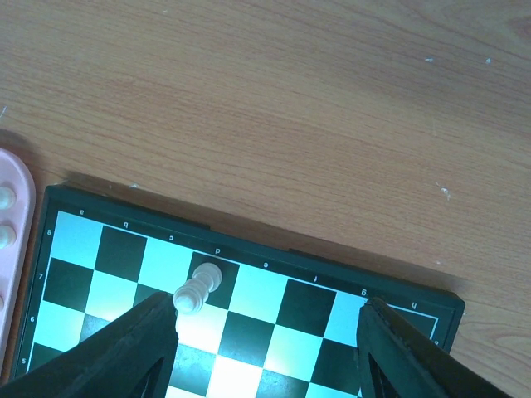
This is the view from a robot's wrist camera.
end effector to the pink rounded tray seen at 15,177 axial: 139 millimeters.
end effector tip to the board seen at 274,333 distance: 125 millimeters.
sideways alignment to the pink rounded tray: 183 millimeters to the left.
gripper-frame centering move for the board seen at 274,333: 3 millimeters to the right; 97 millimeters down.
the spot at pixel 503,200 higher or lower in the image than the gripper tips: Higher.
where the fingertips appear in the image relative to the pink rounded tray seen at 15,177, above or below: Below.
